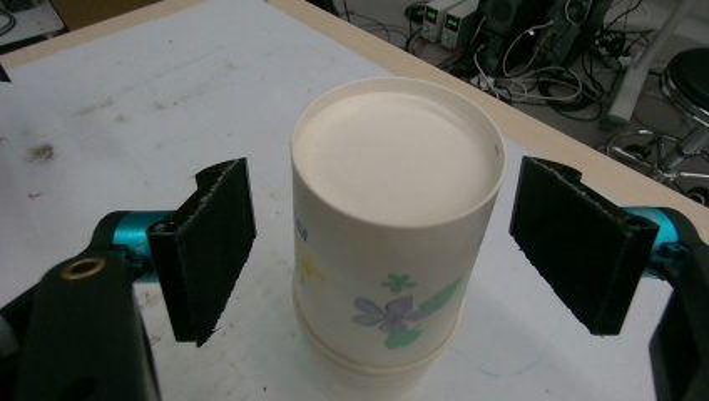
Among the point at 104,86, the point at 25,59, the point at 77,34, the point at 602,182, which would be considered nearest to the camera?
the point at 602,182

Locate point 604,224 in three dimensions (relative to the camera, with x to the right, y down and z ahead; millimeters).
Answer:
(53, 5, 76)

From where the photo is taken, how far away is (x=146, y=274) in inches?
3.04

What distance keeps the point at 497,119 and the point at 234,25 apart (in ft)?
1.189

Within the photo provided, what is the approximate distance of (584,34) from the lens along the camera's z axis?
1.437 metres

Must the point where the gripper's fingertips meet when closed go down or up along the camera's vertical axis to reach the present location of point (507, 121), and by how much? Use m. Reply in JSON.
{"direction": "up", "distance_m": 0.091}

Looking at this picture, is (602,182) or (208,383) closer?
(208,383)

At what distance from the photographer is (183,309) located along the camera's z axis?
0.074 meters

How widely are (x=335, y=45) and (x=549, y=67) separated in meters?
1.383

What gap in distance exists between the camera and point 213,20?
496 mm

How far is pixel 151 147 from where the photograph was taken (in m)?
0.347

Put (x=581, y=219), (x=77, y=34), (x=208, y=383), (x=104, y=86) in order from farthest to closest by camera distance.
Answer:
(x=77, y=34) > (x=104, y=86) > (x=208, y=383) > (x=581, y=219)

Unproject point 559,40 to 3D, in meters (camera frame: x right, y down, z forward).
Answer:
(0.806, -0.626, 1.416)

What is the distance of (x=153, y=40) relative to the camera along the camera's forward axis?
46.3 cm

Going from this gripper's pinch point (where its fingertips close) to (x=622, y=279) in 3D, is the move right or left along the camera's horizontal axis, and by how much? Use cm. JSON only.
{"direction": "right", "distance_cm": 4.6}

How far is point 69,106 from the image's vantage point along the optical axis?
0.383 metres

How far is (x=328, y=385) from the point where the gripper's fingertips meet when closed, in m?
0.143

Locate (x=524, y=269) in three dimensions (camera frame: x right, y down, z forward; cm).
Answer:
(12.8, 5.3, 27.3)

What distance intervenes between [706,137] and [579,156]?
0.809m

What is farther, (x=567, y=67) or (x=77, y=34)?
(x=567, y=67)

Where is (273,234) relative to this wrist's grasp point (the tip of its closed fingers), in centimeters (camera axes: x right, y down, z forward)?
(-7.3, 2.1, 17.7)

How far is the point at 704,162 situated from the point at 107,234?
5.347 feet

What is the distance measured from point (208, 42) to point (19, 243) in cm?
30.6

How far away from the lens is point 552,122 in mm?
1395

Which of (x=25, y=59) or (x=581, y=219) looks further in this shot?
(x=25, y=59)

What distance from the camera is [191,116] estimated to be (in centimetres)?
37.6

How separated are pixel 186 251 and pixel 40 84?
0.479 m
